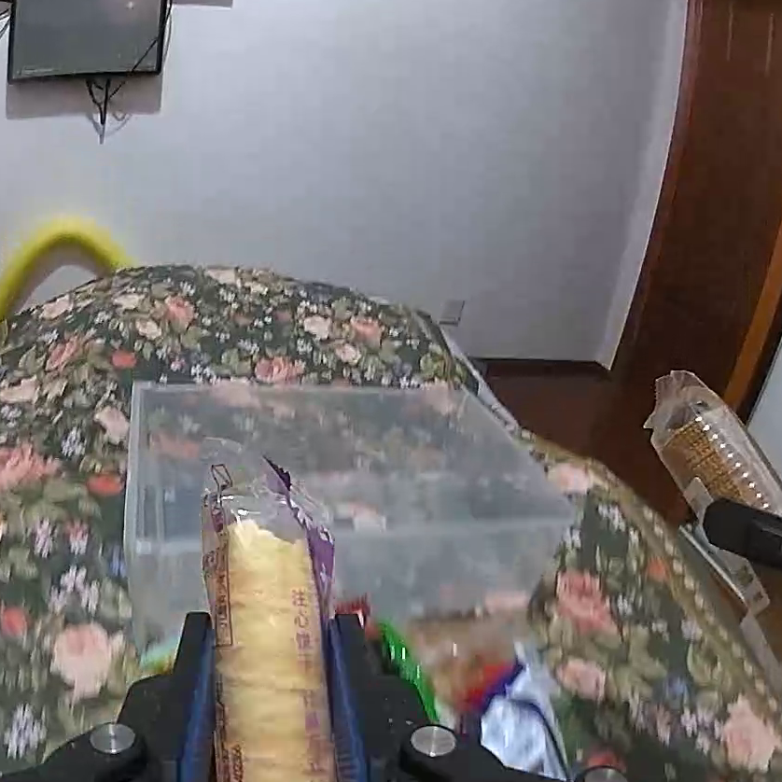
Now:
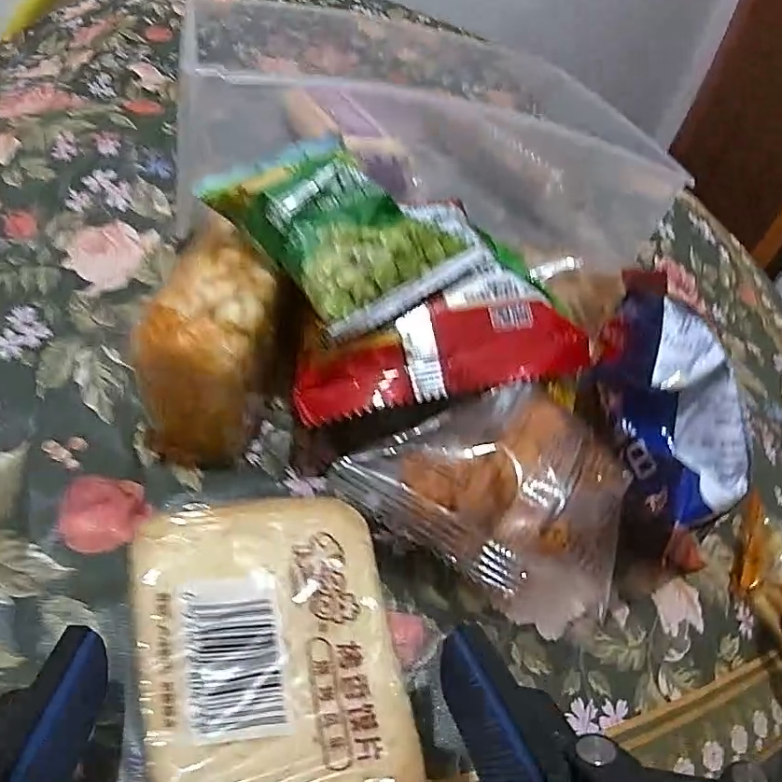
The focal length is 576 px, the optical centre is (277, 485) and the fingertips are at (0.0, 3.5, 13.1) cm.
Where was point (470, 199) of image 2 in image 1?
[382, 575]
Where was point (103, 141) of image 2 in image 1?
[74, 534]
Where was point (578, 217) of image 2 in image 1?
[479, 562]
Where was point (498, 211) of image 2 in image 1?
[408, 578]
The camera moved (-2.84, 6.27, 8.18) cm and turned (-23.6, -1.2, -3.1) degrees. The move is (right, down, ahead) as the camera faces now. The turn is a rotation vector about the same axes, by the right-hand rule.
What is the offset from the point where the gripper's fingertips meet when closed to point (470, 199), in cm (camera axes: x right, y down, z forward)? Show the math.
Same point in image 1: (382, 575)
Lens distortion: too large to triangulate
Depth by eye: about 22.4 cm
Right of the camera: about 8.7 cm
Down from the camera: about -12.8 cm
Offset = (right, down, depth) - fingertips = (8.7, -12.8, 22.4) - (0.0, 3.5, 13.1) = (8.7, -16.3, 9.3) cm
Is that point where the fingertips would close? no
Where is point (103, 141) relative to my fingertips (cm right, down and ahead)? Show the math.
Same point in image 1: (74, 534)
Lens distortion: too large to triangulate
Depth by eye: about 25.6 cm
Right of the camera: about -9.3 cm
Down from the camera: about -18.3 cm
Offset = (right, down, depth) - fingertips = (-9.3, -18.3, 25.6) - (0.0, 3.5, 13.1) = (-9.3, -21.8, 12.5) cm
Is that point where the fingertips would close? no
